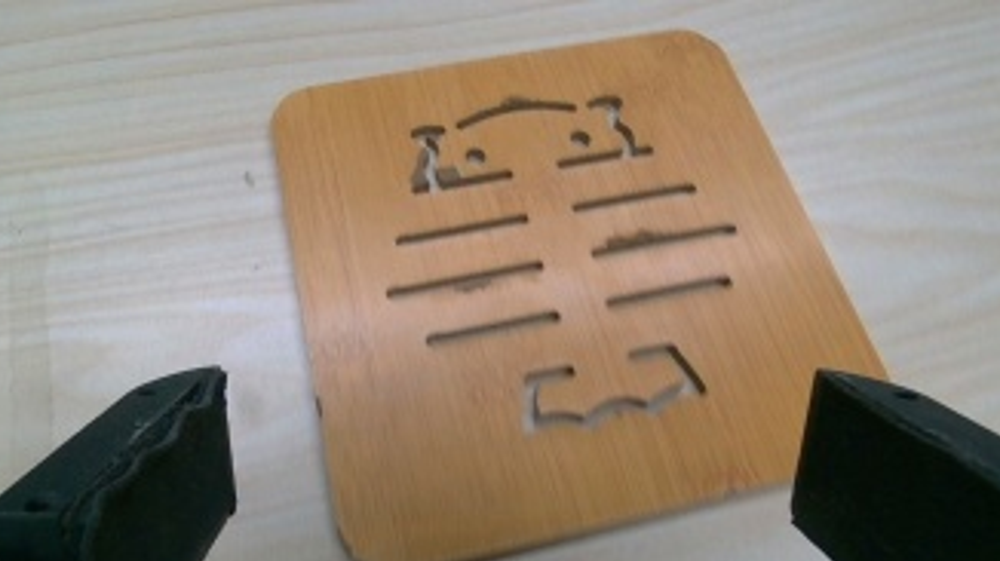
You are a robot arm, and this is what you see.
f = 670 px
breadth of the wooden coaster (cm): 14.2
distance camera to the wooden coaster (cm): 17.5
